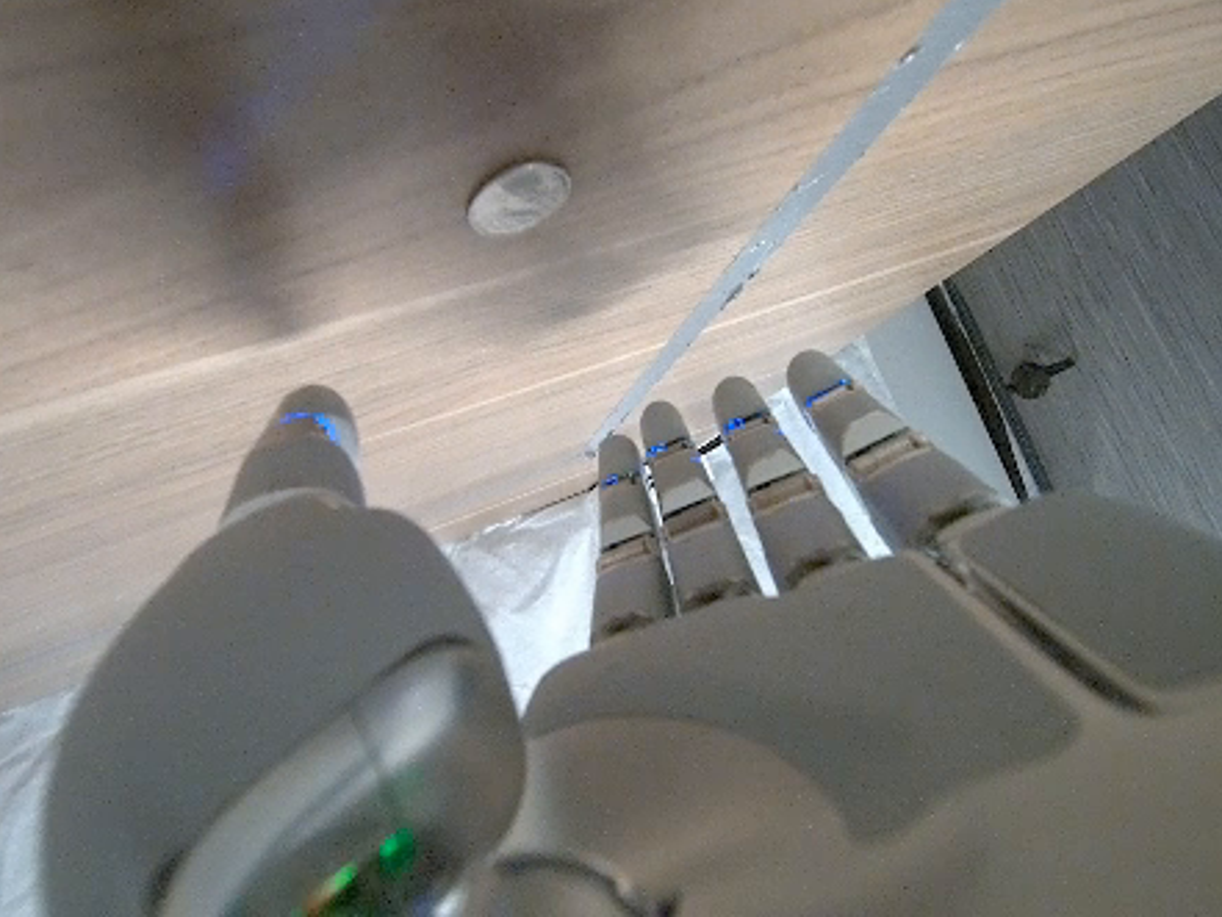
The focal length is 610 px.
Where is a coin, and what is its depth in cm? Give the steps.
Pixel: (519, 192)
Endpoints: (468, 223), (570, 172)
Size in pixels = sqrt((570 - 468)**2 + (223 - 172)**2) = 114 px
Real size ~ 2.4 cm
Depth = focal length * real size / size in pixels = 610 * 2.4 / 114 = 12.8 cm
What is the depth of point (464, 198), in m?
0.13
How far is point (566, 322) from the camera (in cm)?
21.7
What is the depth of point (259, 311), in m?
0.14
